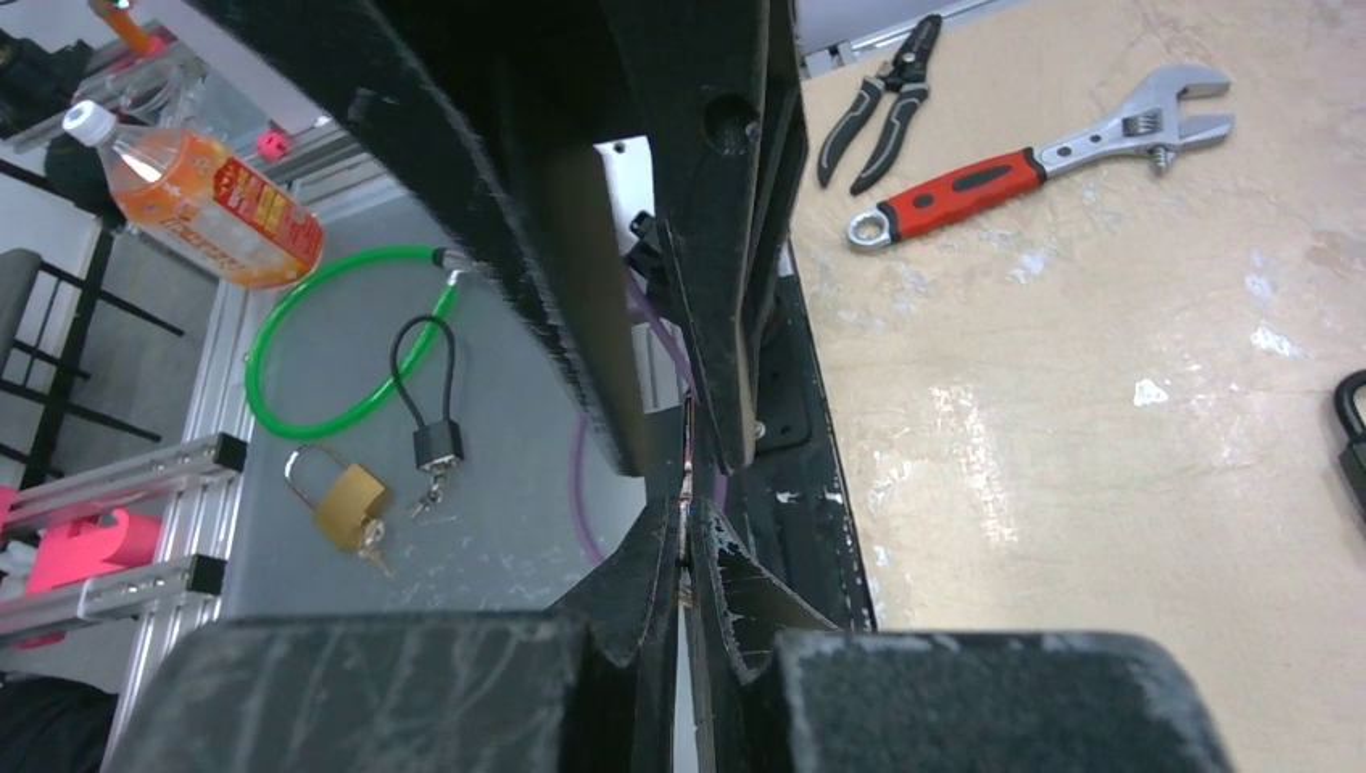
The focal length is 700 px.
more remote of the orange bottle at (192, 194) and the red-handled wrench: The orange bottle
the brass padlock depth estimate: 535mm
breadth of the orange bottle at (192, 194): 99mm
